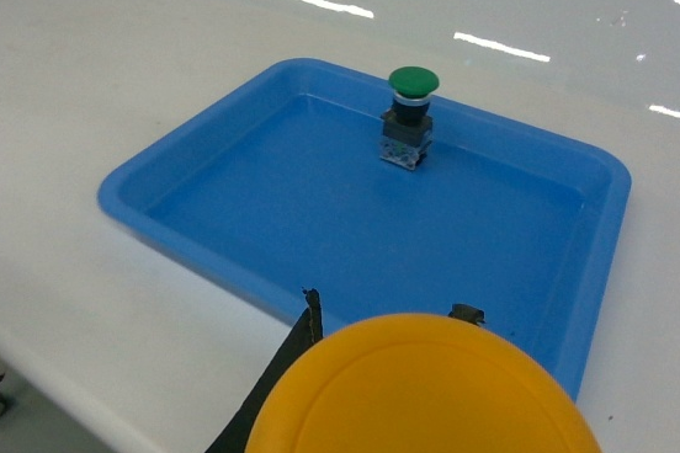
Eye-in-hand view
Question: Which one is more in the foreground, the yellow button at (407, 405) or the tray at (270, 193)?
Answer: The yellow button.

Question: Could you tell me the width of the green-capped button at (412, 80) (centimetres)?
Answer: ~3.7 cm.

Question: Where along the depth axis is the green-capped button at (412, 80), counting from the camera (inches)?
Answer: ~14.4 in.

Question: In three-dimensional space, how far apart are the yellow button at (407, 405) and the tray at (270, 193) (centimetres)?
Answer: ~32.8 cm.

